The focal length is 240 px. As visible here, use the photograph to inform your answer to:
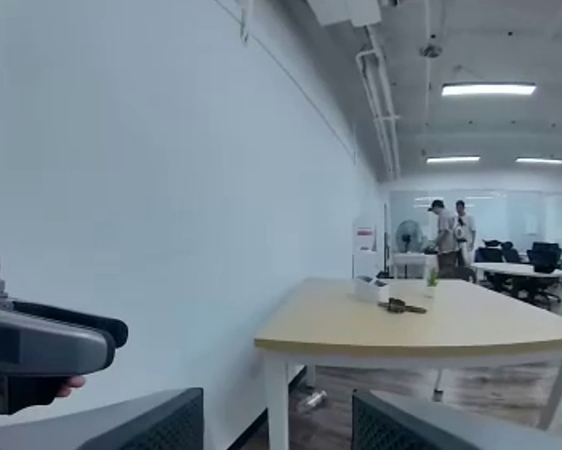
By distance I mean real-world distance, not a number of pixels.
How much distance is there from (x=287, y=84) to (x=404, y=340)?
1719 mm

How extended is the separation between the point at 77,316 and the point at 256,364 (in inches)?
43.40

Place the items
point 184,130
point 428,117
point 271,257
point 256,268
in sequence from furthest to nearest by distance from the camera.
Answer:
point 428,117 > point 271,257 > point 256,268 > point 184,130

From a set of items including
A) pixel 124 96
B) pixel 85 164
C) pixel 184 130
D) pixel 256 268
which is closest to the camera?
pixel 85 164

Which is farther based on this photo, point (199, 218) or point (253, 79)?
point (253, 79)

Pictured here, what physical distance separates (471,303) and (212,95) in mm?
1338

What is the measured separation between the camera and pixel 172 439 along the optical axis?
5.7 centimetres

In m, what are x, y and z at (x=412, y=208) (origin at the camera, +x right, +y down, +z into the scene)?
(2.933, -0.432, 5.133)

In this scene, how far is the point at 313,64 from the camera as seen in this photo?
2.20 metres

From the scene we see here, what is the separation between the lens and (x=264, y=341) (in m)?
0.56

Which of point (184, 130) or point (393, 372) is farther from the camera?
point (393, 372)

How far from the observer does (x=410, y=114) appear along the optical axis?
4621mm

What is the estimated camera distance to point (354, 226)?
324.7cm

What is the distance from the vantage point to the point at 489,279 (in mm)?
2996

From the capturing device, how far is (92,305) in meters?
0.47

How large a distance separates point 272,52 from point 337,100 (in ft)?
5.62

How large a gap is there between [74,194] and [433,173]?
6.18 m

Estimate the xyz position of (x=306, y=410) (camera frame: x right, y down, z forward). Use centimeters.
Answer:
(16.5, 110.6, 118.3)

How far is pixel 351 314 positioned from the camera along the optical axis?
0.75 m

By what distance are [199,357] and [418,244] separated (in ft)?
17.32

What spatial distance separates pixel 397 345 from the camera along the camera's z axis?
0.49 metres

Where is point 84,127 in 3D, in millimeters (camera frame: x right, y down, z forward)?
(-486, -267, 501)

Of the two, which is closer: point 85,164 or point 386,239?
point 85,164
